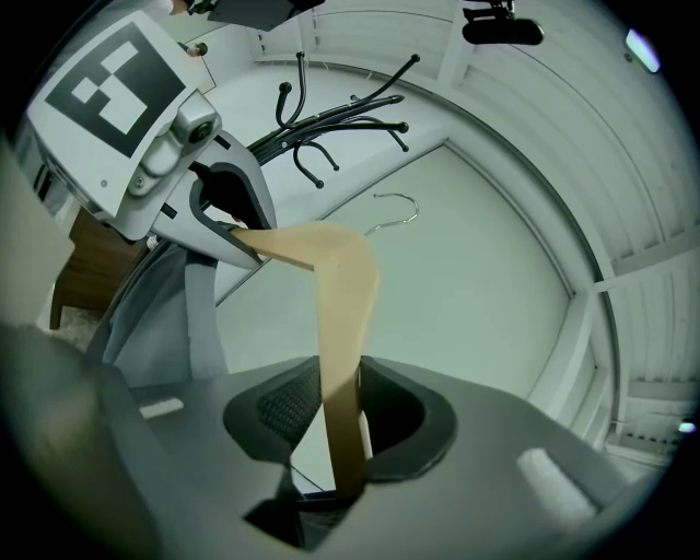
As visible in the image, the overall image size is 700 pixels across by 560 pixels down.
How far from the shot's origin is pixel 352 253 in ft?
0.40

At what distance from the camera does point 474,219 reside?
31.20 inches

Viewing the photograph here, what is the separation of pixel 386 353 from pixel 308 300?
39.9cm

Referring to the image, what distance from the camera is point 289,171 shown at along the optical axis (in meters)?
0.55

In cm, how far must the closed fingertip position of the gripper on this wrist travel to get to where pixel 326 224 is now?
10.0

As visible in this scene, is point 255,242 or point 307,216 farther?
point 307,216

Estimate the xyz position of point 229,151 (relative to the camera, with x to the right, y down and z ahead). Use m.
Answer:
(-0.094, -0.097, 0.094)

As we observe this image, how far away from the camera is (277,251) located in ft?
0.42

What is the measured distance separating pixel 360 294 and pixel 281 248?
0.07 metres

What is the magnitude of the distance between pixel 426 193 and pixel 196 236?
101.2 cm

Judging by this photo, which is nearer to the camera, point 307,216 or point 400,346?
point 400,346

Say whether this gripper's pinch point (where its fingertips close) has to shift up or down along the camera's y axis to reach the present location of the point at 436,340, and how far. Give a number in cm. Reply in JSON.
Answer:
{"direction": "down", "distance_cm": 23.6}

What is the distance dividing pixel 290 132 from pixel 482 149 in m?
1.31

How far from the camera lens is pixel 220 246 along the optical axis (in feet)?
0.36

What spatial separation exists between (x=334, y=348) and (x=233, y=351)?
0.82 m

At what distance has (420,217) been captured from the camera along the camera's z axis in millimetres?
787

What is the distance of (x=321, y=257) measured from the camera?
124mm

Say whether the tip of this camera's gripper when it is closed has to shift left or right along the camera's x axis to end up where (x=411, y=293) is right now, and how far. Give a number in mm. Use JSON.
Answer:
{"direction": "right", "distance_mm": 285}

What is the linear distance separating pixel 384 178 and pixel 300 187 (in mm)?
489

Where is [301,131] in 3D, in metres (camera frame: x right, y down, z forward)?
(-0.100, -0.305, 0.279)

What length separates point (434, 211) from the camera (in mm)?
796

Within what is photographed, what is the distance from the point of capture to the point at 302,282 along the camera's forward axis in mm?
710

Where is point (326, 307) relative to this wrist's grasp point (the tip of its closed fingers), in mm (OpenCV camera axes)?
(-8, -31, 3)

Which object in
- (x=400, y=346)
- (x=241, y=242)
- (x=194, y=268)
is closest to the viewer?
(x=194, y=268)

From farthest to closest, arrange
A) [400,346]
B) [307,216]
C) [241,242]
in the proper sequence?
[307,216] > [400,346] > [241,242]

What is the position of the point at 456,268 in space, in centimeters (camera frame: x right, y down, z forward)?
(52.9, -3.2, 72.4)

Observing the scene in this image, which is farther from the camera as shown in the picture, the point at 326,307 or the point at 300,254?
the point at 300,254
